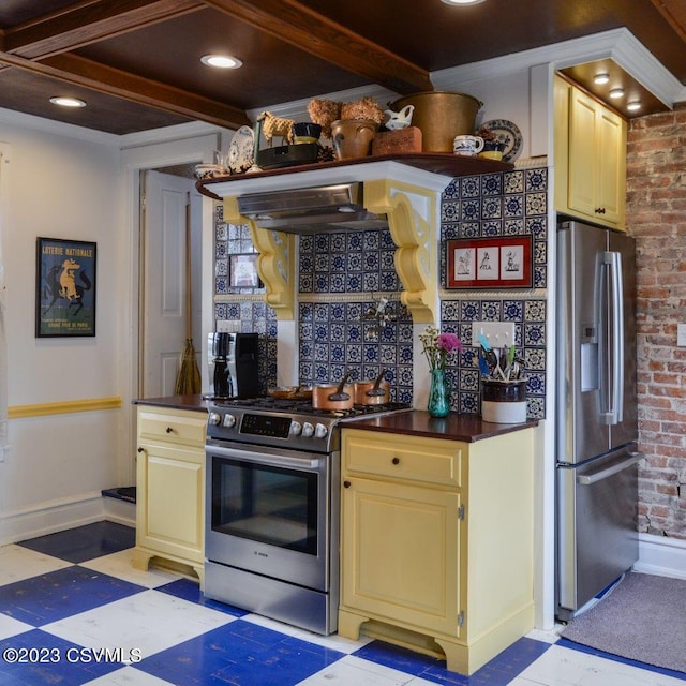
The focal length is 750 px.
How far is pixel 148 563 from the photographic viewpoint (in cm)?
376

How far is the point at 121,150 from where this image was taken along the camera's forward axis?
4715 mm

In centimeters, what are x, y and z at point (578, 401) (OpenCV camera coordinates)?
(99, 25, 316)

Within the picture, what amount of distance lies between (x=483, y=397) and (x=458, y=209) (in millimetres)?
855

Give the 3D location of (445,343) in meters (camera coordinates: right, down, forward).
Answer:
(0.43, 0.00, 3.13)

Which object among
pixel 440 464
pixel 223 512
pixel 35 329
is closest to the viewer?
pixel 440 464

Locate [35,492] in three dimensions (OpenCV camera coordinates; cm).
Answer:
(-177, 86, 434)

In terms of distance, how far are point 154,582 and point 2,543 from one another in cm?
112

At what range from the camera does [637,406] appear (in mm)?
3781

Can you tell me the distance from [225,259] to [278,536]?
1671 millimetres

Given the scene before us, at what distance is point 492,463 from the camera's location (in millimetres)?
2828

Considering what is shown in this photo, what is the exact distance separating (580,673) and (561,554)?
57 centimetres

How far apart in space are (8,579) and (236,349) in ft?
5.04

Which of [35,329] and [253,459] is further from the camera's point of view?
[35,329]

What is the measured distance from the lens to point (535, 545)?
10.2ft

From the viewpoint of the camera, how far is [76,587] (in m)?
3.47

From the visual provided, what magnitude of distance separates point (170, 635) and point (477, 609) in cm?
121

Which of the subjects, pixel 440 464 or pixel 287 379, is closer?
pixel 440 464

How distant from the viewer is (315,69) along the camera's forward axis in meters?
3.33

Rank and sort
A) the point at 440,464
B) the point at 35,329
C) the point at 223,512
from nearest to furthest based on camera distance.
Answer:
the point at 440,464
the point at 223,512
the point at 35,329

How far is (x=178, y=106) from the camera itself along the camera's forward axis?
3.64 m

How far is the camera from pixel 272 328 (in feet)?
13.1
